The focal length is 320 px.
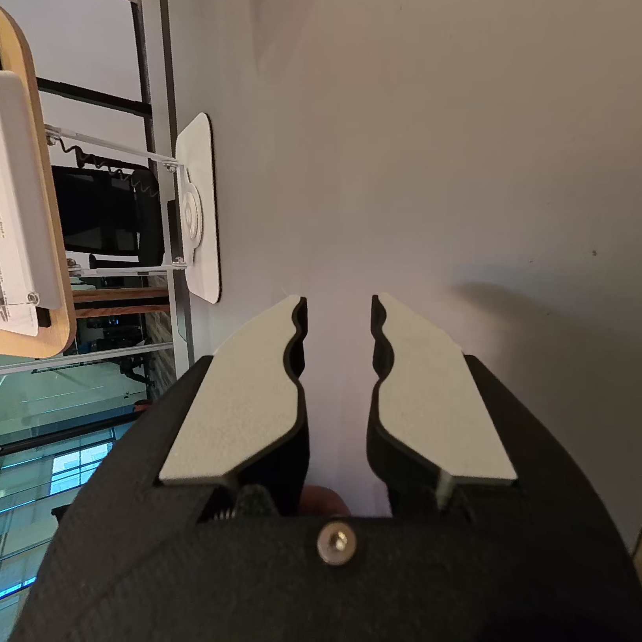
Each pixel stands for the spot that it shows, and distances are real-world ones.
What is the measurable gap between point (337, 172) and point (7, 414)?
6488mm

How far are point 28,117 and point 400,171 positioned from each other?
0.365 m

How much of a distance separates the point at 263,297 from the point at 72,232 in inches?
83.49

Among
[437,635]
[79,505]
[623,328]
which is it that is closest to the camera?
[437,635]

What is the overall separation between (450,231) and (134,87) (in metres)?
5.127

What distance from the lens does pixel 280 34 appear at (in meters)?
0.233

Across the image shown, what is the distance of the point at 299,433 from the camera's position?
71 millimetres

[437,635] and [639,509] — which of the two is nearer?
[437,635]

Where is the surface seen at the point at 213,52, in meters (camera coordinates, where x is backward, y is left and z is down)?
(-0.340, 0.110, -0.280)

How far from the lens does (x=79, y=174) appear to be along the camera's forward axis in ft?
6.040

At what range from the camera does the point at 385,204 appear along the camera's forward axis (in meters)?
0.171

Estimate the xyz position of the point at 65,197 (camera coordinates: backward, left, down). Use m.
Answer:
(-1.831, 1.381, -0.673)

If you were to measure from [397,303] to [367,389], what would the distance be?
0.326ft

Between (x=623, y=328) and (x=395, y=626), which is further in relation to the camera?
(x=623, y=328)

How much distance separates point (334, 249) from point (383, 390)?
147 millimetres

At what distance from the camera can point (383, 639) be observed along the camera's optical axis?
0.039 metres

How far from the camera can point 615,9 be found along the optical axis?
88 millimetres

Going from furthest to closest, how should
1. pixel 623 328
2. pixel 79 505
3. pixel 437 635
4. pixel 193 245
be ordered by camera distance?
1. pixel 193 245
2. pixel 623 328
3. pixel 79 505
4. pixel 437 635

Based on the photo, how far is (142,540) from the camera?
5.4 centimetres

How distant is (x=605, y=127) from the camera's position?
0.093 m

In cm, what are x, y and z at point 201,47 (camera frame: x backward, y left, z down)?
(-36.7, 13.2, -30.7)

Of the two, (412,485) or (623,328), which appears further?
(623,328)

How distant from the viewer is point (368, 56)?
0.550 feet
